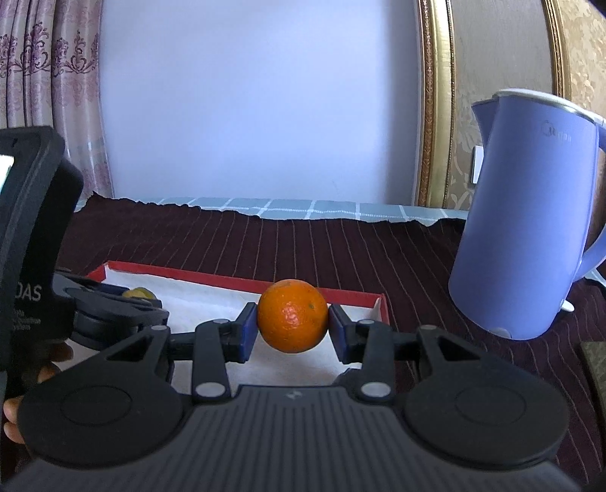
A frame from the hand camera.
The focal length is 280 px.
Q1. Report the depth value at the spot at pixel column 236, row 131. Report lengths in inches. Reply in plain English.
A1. Around 31.0 inches.

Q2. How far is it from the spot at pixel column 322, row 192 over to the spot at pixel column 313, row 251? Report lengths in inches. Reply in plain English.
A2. Approximately 17.7 inches.

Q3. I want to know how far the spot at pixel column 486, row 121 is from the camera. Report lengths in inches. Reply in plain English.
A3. About 8.1 inches.

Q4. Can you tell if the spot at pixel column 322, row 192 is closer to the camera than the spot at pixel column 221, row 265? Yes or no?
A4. no

